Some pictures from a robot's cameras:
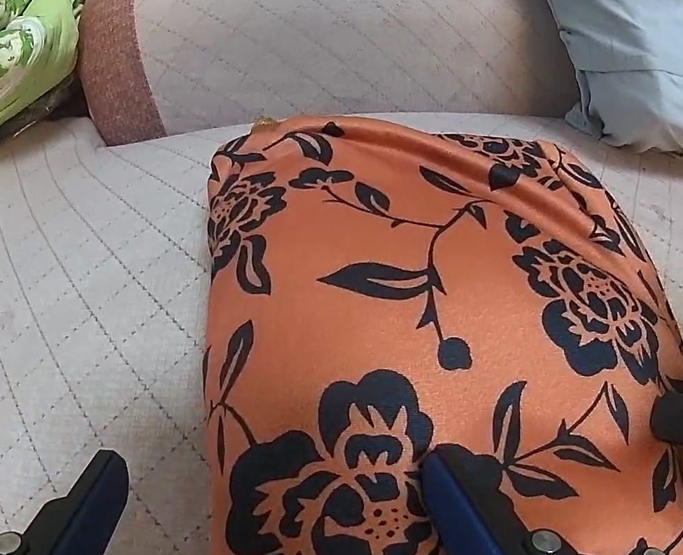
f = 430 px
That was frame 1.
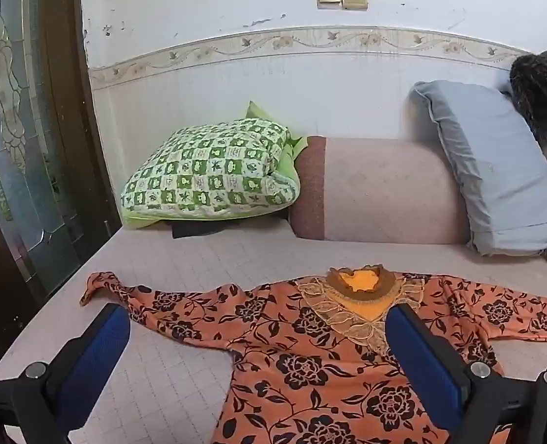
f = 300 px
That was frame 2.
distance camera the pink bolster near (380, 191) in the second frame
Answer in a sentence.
Looking through the camera, the pink bolster near (380, 191) in the second frame is about 75.0 centimeters away.
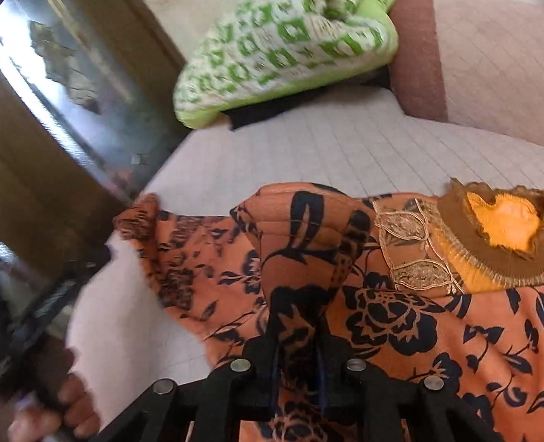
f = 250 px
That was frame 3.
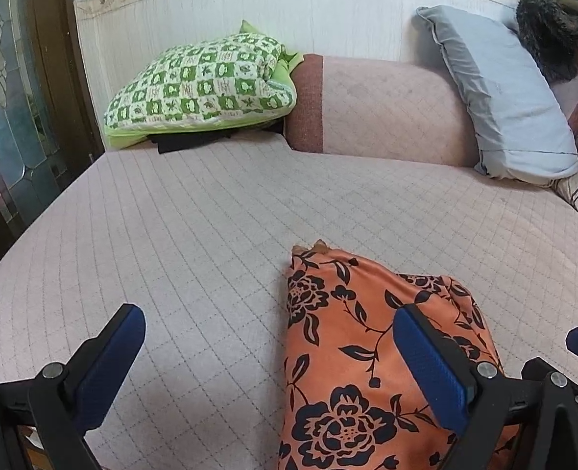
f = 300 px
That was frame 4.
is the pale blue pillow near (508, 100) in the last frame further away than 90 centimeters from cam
No
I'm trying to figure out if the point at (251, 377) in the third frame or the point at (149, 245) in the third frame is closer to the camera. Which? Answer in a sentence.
The point at (251, 377) in the third frame and the point at (149, 245) in the third frame differ in depth, and the closer of them is the point at (251, 377) in the third frame.
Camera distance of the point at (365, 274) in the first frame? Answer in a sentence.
The camera depth at the point at (365, 274) in the first frame is 15.2 centimeters.
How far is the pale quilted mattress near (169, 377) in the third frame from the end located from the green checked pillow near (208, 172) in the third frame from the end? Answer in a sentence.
The straight-line distance between the pale quilted mattress near (169, 377) in the third frame from the end and the green checked pillow near (208, 172) in the third frame from the end is 46.3 centimeters.
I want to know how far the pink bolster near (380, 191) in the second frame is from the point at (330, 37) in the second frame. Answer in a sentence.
The 3D distance between the pink bolster near (380, 191) in the second frame and the point at (330, 37) in the second frame comes to 54.1 centimeters.
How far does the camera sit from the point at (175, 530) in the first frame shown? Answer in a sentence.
The camera depth at the point at (175, 530) in the first frame shown is 12.8 centimeters.
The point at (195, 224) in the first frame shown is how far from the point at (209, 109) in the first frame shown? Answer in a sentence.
The distance of the point at (209, 109) in the first frame shown from the point at (195, 224) in the first frame shown is about 17.8 centimeters.
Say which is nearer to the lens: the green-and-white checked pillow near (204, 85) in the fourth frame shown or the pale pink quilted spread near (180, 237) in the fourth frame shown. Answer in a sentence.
Looking at the green-and-white checked pillow near (204, 85) in the fourth frame shown and the pale pink quilted spread near (180, 237) in the fourth frame shown, what sits nearer the lens is the pale pink quilted spread.
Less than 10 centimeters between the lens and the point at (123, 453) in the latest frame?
No
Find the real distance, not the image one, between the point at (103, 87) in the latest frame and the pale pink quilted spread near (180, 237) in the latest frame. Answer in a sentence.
distance from the point at (103, 87) in the latest frame to the pale pink quilted spread near (180, 237) in the latest frame is roughly 97.9 centimeters
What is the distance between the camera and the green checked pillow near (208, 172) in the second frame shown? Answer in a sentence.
The camera depth at the green checked pillow near (208, 172) in the second frame shown is 69.2 centimeters.
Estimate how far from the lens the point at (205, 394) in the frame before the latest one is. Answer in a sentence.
Looking through the camera, the point at (205, 394) in the frame before the latest one is about 6.0 centimeters away.
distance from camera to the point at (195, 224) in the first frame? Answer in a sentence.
In camera coordinates, the point at (195, 224) in the first frame has a depth of 26.2 centimeters.
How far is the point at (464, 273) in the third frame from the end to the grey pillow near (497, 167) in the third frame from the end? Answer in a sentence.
The point at (464, 273) in the third frame from the end and the grey pillow near (497, 167) in the third frame from the end are 28.8 centimeters apart.
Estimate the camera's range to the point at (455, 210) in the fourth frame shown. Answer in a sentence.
The estimated depth of the point at (455, 210) in the fourth frame shown from the camera is 50.6 centimeters.
